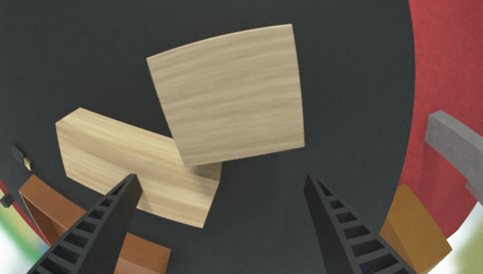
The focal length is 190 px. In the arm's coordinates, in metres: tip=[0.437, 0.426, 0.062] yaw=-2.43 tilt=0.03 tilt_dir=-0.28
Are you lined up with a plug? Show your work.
Plug: at (26, 159)
Where the gripper would land: (222, 157)
Offset right in the picture ~ -0.221 m
Offset up in the picture ~ -0.010 m
Picture right, in the arm's axes = (cos(yaw), sin(yaw)) = (cos(-2.43), sin(-2.43)) = (-0.757, -0.653)
Picture up, in the arm's axes = (-sin(yaw), cos(yaw)) = (0.653, -0.757)
Move = offset right * picture right + offset up * picture up = -0.221 * (-0.757, -0.653) + (-0.010) * (0.653, -0.757) = (0.161, 0.152) m
Goal = tip + move = (0.437, 0.426) + (0.161, 0.152) = (0.598, 0.578) m
Length of the move = sqrt(0.161**2 + 0.152**2) = 0.221 m
Lined up (within 0.02 m)? 0.221 >= 0.02, so no
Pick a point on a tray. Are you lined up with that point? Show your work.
Tray: at (72, 213)
Where the gripper would land: (222, 157)
Offset right in the picture ~ -0.164 m
Offset up in the picture ~ -0.067 m
Picture right, in the arm's axes = (cos(yaw), sin(yaw)) = (cos(-2.43), sin(-2.43)) = (-0.757, -0.653)
Picture up, in the arm's axes = (-sin(yaw), cos(yaw)) = (0.653, -0.757)
Move = offset right * picture right + offset up * picture up = -0.164 * (-0.757, -0.653) + (-0.067) * (0.653, -0.757) = (0.080, 0.158) m
Goal = tip + move = (0.437, 0.426) + (0.080, 0.158) = (0.517, 0.584) m
Length of the move = sqrt(0.080**2 + 0.158**2) = 0.177 m
Lined up (within 0.02 m)? 0.177 >= 0.02, so no
